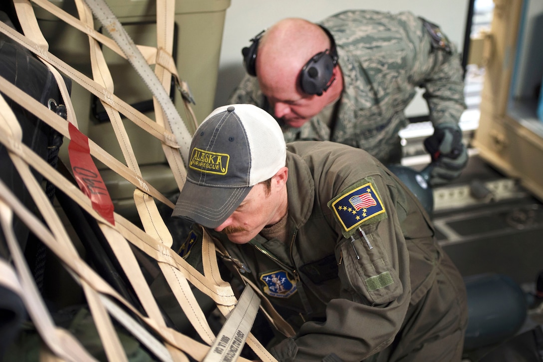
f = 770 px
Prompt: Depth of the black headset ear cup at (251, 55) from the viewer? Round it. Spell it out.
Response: two hundred twenty-seven centimetres

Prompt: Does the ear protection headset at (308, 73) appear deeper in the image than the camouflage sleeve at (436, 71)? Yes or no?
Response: no

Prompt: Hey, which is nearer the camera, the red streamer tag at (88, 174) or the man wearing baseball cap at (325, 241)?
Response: the red streamer tag

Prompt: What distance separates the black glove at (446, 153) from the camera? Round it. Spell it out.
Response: two hundred sixty-one centimetres

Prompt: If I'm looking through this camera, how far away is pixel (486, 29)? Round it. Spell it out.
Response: three hundred thirty-three centimetres

